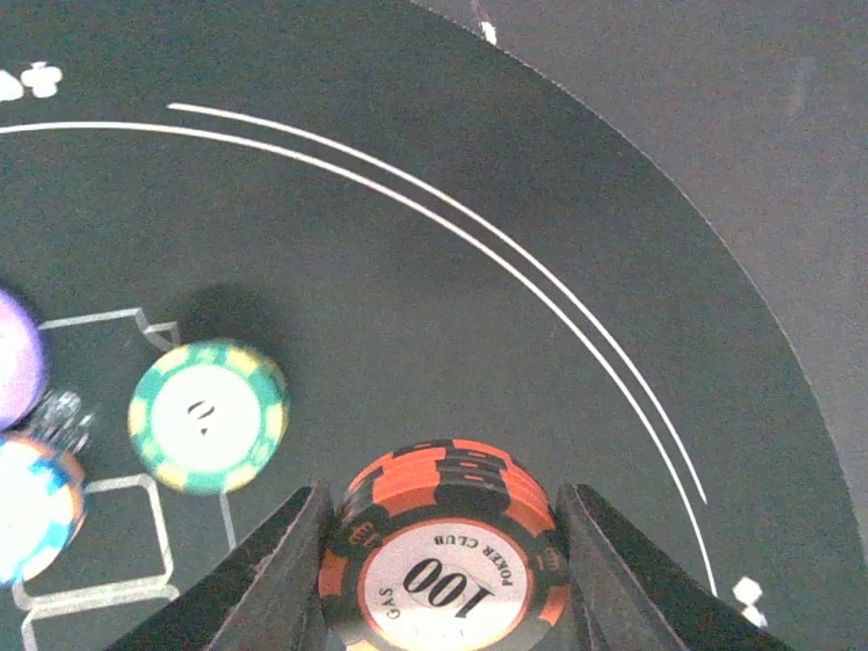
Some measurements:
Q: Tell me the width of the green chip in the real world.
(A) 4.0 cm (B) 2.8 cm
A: A
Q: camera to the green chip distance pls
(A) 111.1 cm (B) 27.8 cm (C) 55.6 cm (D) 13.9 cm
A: D
